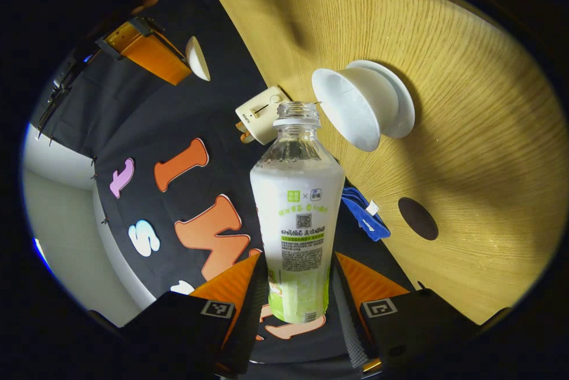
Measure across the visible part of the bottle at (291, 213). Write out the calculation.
True size ≈ 4.6 cm
Opposite edges: (258, 218), (339, 206)
Size in pixels = sqrt((339 - 258)^2 + (218 - 206)^2) = 82 px
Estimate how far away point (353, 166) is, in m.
0.37
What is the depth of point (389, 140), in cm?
18.1
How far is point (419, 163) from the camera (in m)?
0.15
